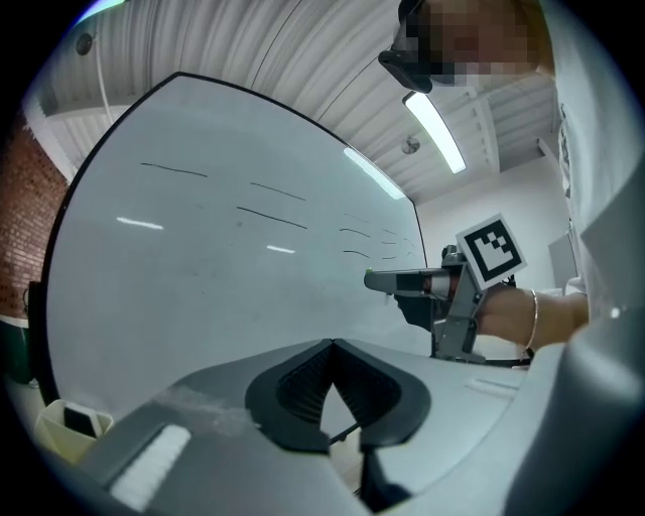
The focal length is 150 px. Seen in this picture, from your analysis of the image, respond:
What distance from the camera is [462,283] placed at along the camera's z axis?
129 millimetres

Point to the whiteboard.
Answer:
(202, 262)

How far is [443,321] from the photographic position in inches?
5.91

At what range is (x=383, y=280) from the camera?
0.185m

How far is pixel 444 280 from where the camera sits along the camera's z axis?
0.148 metres

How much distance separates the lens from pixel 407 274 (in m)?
0.168

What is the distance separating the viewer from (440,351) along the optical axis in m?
0.147

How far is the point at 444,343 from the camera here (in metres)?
0.146
